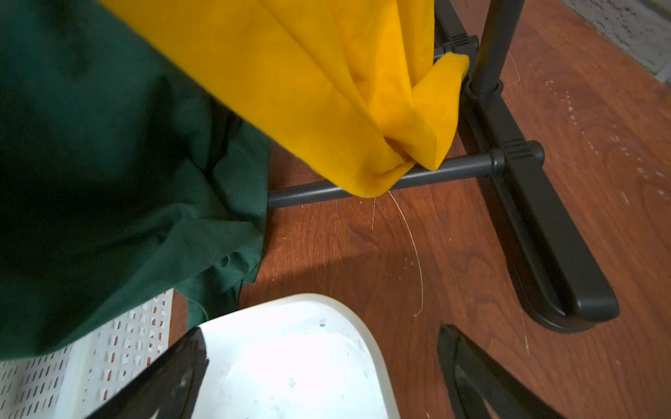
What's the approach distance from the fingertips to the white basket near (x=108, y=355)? Close to 4.3 cm.
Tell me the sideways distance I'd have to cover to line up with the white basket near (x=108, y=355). Close to 15.7 cm left.
